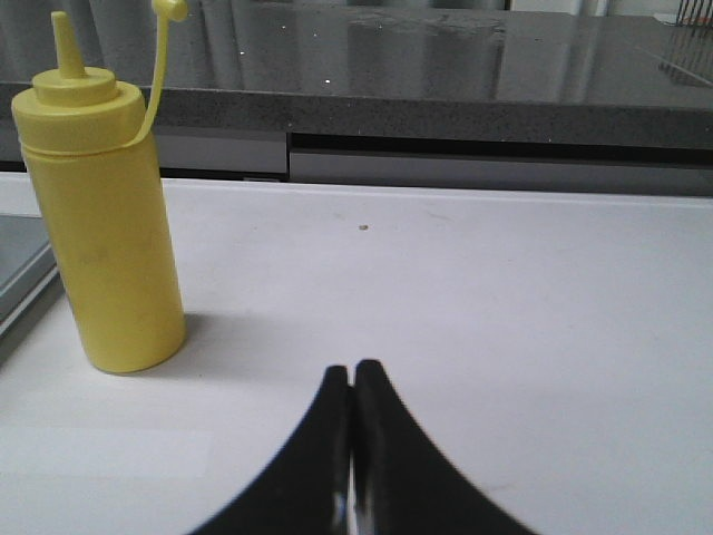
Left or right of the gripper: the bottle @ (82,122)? Left.
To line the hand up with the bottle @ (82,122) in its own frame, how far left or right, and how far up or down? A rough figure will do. Left: 0.13 metres, up: 0.04 metres.
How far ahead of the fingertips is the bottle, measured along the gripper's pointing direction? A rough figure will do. 0.16 metres.
